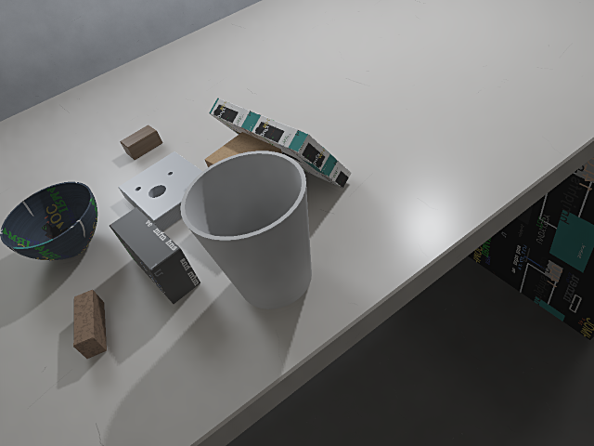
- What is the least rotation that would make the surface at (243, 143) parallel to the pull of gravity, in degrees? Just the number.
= 90
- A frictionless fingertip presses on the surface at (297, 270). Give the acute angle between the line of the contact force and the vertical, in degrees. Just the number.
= 82
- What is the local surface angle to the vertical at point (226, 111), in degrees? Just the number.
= 60
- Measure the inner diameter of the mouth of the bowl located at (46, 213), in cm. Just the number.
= 8.5
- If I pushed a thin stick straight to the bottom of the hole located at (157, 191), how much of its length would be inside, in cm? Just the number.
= 1.0
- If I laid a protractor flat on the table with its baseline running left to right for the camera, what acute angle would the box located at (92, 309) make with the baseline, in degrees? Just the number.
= 70
